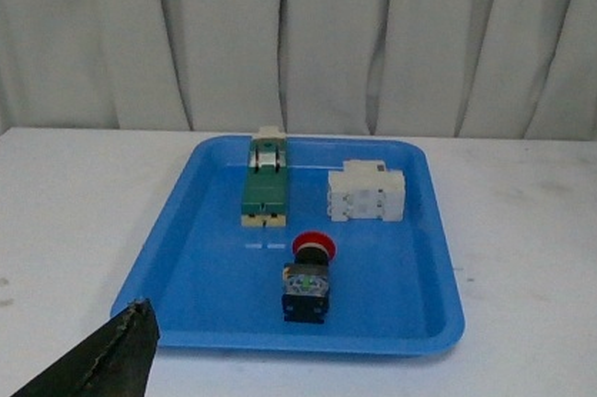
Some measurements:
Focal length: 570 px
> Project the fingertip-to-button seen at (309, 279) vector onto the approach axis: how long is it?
approx. 28.5 cm
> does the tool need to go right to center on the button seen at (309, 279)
no
